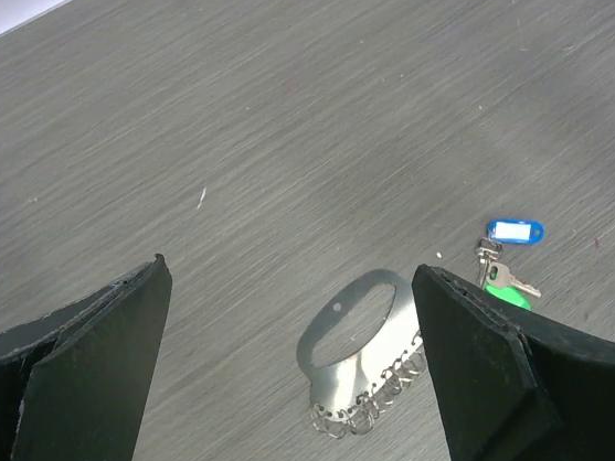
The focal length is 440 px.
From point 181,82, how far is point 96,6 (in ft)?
0.557

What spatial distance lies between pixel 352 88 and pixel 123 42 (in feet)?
0.918

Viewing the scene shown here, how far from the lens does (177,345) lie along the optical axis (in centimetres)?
39.3

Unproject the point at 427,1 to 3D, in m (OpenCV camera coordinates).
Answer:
(0.142, -0.271, 0.504)

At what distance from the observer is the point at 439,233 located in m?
0.416

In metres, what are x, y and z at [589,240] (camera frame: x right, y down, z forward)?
(0.266, 0.010, 0.408)

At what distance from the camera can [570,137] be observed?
1.450 ft

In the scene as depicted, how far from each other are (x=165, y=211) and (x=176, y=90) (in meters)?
0.144

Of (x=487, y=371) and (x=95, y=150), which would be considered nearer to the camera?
(x=487, y=371)

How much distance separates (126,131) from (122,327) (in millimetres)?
411

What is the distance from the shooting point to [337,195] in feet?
1.416

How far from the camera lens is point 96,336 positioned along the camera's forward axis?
94 mm

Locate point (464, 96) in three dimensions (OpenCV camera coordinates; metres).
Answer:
(0.168, -0.144, 0.462)

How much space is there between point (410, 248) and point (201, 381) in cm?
22.5

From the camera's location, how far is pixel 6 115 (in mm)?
482

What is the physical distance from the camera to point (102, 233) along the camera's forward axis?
431 mm

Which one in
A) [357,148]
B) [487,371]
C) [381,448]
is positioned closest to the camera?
[487,371]

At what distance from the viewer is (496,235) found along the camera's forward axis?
0.406m

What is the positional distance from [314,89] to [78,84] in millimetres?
271

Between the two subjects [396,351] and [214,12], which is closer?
[396,351]

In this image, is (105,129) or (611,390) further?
(105,129)

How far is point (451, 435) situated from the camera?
0.118 metres

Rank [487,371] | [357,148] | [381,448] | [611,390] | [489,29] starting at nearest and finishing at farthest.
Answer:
[611,390], [487,371], [381,448], [357,148], [489,29]
